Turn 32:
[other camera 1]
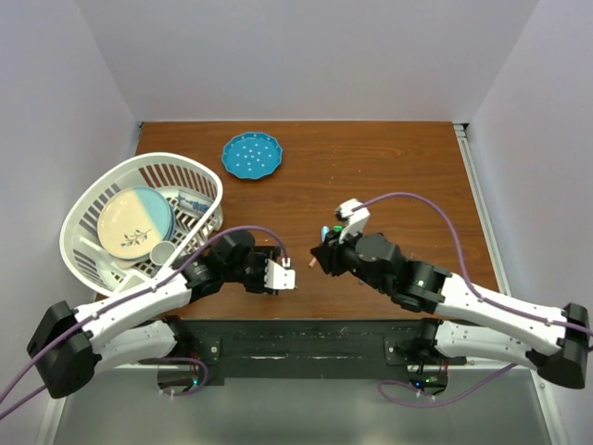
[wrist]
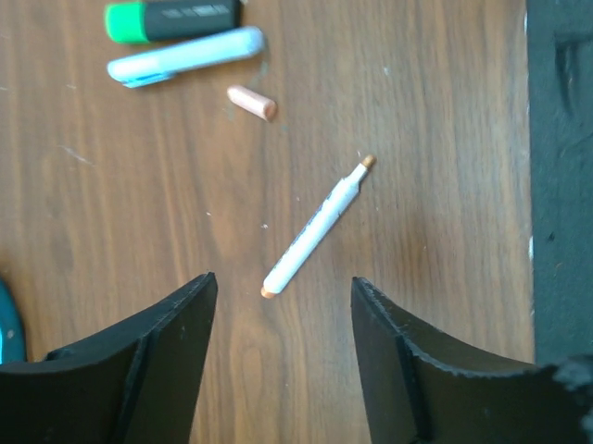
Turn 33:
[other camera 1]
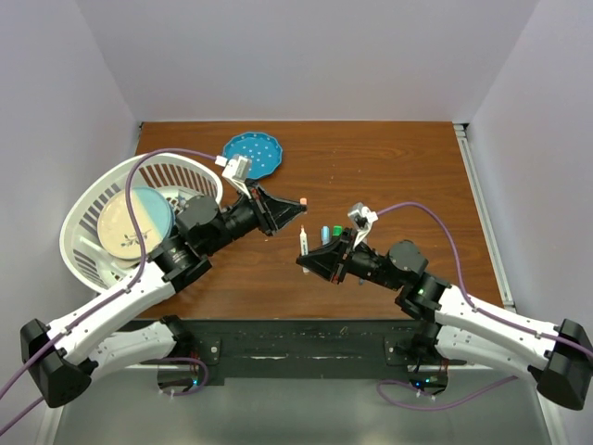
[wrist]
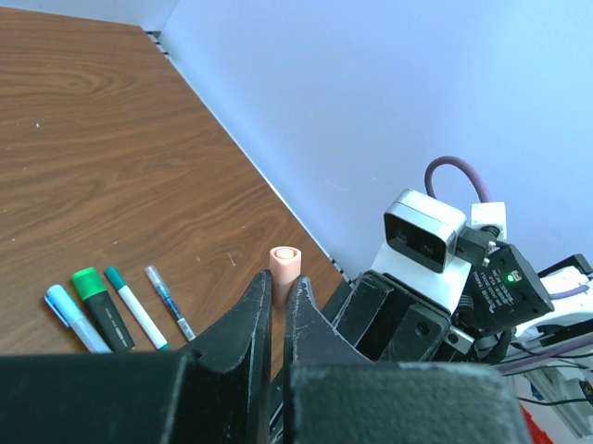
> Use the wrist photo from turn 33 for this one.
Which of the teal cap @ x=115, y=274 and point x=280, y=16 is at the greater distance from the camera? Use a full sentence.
Of the teal cap @ x=115, y=274 and point x=280, y=16, the one farther from the camera is point x=280, y=16.
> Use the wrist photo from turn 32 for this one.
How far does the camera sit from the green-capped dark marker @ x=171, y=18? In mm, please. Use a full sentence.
The green-capped dark marker @ x=171, y=18 appears at a camera distance of 242 mm.
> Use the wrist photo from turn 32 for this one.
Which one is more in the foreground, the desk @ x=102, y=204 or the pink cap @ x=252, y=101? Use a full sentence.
For the desk @ x=102, y=204 versus the pink cap @ x=252, y=101, closer to the camera is the pink cap.
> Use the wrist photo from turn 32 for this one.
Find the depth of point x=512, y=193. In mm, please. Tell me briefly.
The depth of point x=512, y=193 is 187 mm.
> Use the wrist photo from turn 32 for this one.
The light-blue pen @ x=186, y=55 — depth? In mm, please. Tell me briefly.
The light-blue pen @ x=186, y=55 is at a depth of 237 mm.
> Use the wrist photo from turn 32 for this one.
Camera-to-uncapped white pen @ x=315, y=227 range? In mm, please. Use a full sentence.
The distance between the lens and the uncapped white pen @ x=315, y=227 is 229 mm.
